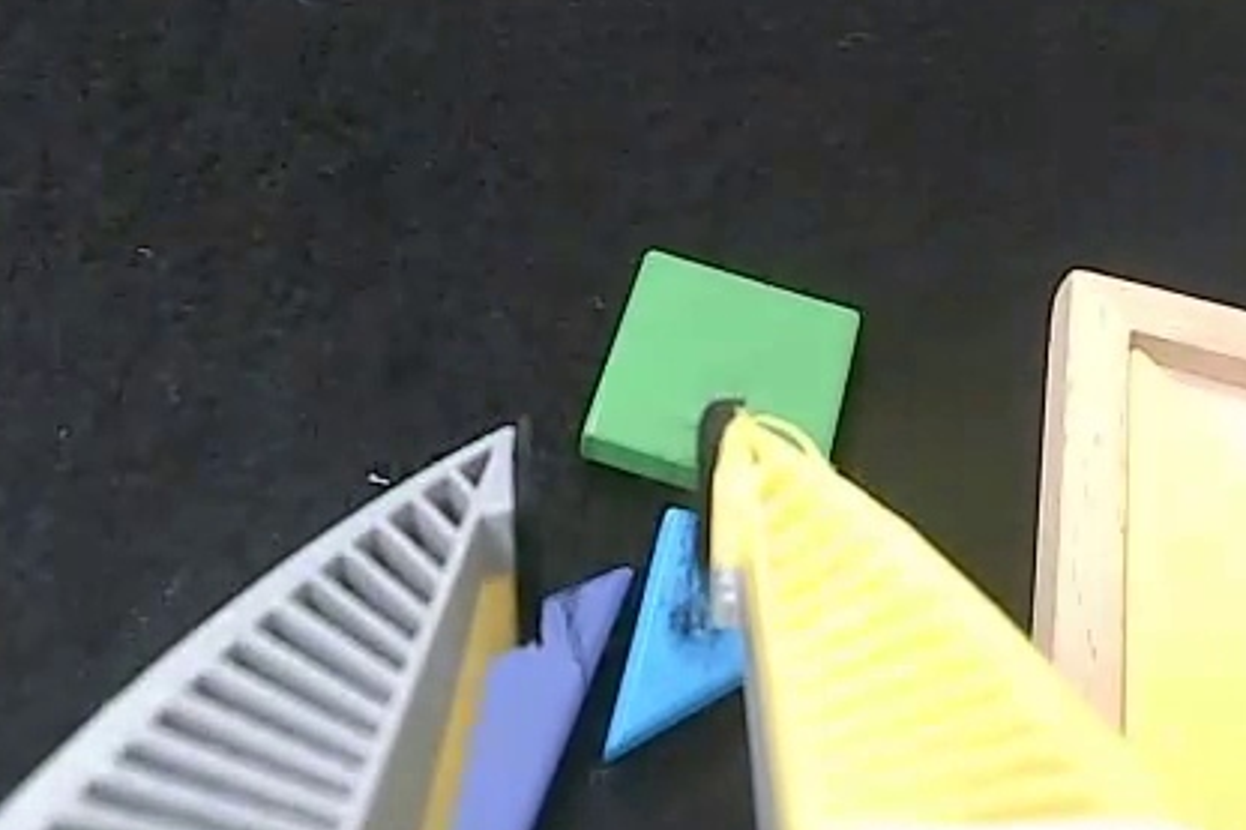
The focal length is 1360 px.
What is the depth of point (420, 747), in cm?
9.8
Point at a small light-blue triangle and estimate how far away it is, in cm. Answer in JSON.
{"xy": [684, 663], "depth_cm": 17.5}
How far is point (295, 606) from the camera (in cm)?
10.3
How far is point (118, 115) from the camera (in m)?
0.225
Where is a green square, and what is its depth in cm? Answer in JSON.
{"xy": [705, 334], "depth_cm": 20.2}
